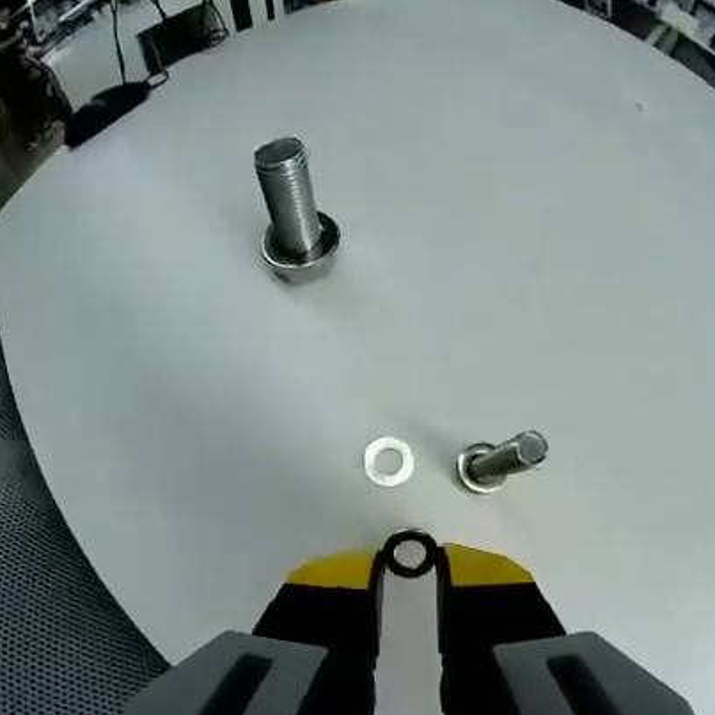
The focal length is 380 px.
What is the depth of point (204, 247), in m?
0.18
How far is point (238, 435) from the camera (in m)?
0.14
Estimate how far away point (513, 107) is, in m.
0.23
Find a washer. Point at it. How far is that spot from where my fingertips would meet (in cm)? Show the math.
Where the fingertips would meet: at (425, 534), depth: about 12.8 cm
Washer: at (387, 444), depth: about 14.7 cm
Ahead = object depth - fingertip depth = 14.7 - 12.8 = 1.9 cm
Right of the fingertips: about -1.4 cm
Down from the fingertips: about -3.1 cm
Distance = sqrt(ahead^2 + right^2 + down^2) = sqrt(1.9^2 + (-1.4)^2 + (-3.1)^2) = 3.9 cm
